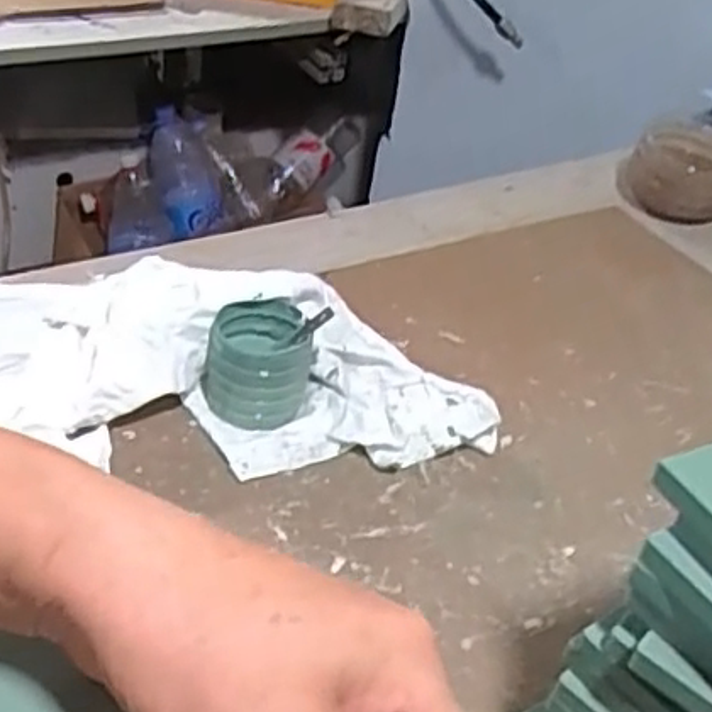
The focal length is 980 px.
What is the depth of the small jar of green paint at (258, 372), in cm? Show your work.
Edge pixels: (268, 298), (268, 430)
Actual span ≈ 8.7 cm
Span in pixels = 430 - 298 = 132 px
Depth = focal length * actual span / span in pixels = 980 * 8.7 / 132 = 64.6 cm
